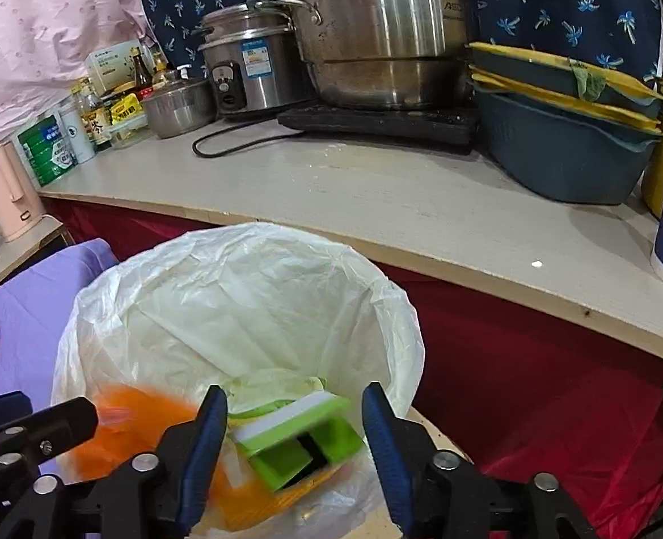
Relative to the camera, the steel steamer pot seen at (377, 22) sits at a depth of 33.9 cm.
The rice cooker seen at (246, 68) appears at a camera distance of 57.4 cm.
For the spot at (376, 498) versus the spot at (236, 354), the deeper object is the spot at (236, 354).
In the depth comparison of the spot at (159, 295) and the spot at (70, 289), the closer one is the spot at (159, 295).
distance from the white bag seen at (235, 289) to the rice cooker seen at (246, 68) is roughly 48.4 cm
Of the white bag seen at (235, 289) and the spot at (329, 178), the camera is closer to the white bag seen at (235, 289).
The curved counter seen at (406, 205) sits 30.2 cm from the camera.
